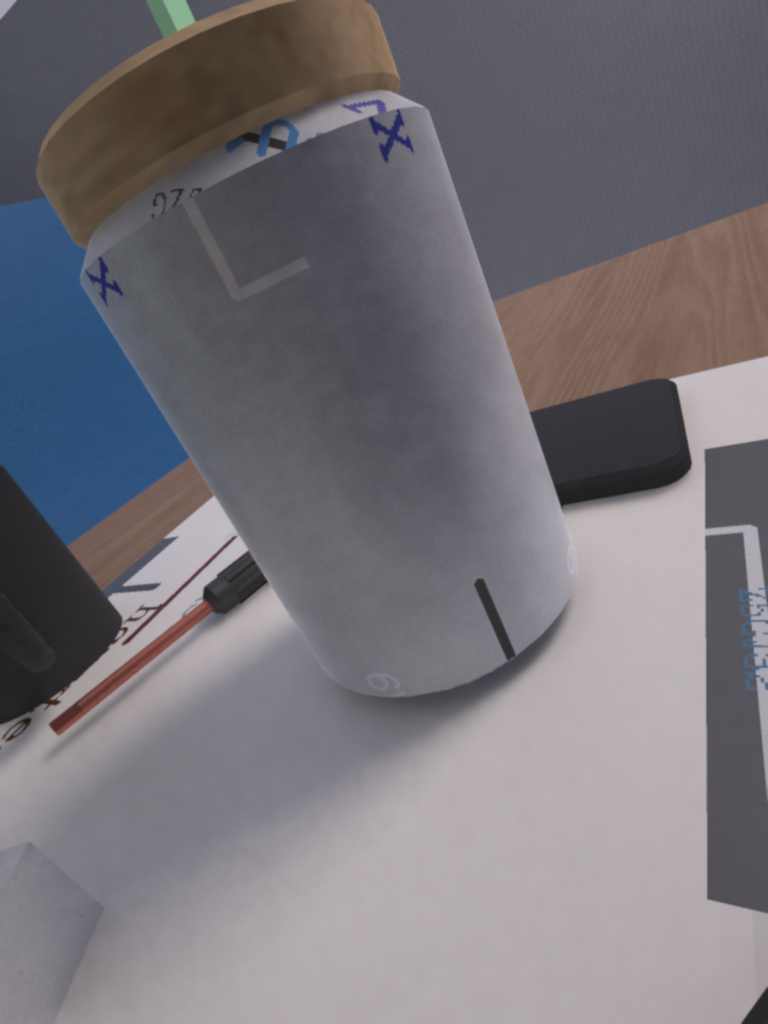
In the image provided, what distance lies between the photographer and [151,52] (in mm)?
82

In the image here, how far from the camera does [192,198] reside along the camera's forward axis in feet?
0.284

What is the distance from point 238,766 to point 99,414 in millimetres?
596

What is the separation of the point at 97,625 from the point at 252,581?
77 millimetres

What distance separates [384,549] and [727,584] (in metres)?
0.082

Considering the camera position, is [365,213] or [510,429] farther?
[510,429]

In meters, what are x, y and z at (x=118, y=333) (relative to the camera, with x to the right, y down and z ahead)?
(-0.052, -0.035, 0.110)

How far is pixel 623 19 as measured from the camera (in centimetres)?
206.9

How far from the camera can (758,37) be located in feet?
6.502

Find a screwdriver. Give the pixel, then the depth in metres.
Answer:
(215, 600), 0.216 metres

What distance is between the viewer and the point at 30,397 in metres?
0.579

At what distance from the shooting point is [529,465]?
0.127 meters

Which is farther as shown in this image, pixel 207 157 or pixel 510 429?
pixel 510 429

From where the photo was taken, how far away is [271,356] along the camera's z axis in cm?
9.7

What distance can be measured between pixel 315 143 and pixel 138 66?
27mm

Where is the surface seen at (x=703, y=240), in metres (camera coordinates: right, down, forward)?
(0.248, -0.211, 0.433)

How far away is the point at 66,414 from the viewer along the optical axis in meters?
0.607
